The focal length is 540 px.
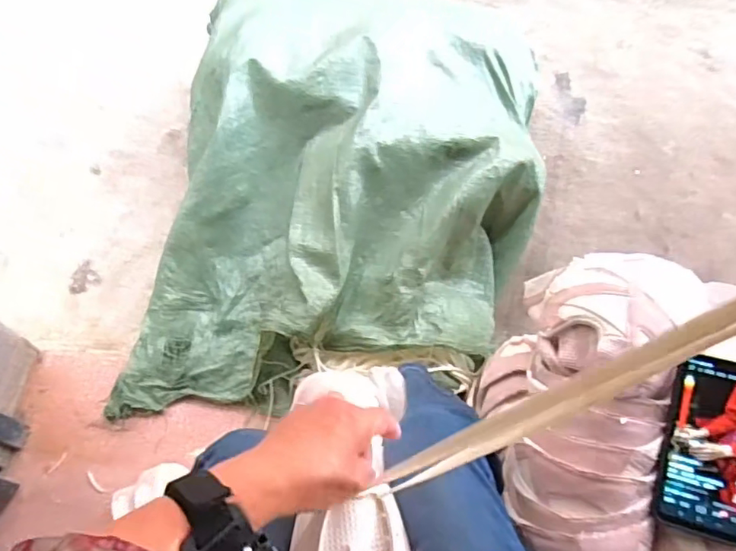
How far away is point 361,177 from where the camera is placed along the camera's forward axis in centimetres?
92.2

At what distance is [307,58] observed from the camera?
1.018m

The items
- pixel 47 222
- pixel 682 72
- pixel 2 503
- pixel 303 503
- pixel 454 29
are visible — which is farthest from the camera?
pixel 682 72

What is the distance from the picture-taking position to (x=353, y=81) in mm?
999

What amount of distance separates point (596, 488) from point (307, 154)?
73.5cm

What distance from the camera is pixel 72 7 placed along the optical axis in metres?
1.743

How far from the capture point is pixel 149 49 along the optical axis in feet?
5.214

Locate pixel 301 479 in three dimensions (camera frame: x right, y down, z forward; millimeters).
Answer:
(-40, 122, 322)

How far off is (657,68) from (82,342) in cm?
164.7

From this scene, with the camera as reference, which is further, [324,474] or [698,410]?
[698,410]

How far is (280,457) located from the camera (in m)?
0.325

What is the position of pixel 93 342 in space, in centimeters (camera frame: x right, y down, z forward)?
(-52.9, 13.0, 104.9)

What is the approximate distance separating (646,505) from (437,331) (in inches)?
16.81

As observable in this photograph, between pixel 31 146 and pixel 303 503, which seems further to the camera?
pixel 31 146

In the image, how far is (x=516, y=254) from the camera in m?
0.985

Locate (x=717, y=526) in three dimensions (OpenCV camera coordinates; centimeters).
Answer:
(32.2, 23.1, 49.0)

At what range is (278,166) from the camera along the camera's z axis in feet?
3.353

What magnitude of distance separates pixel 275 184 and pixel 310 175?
0.309 feet

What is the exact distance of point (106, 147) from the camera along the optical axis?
134.9 centimetres

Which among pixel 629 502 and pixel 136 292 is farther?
pixel 136 292

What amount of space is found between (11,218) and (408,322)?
0.968 meters

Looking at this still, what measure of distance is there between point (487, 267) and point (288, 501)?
0.736m

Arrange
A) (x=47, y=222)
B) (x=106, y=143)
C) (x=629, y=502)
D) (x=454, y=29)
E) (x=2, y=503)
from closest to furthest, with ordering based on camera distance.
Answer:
(x=629, y=502)
(x=2, y=503)
(x=454, y=29)
(x=47, y=222)
(x=106, y=143)
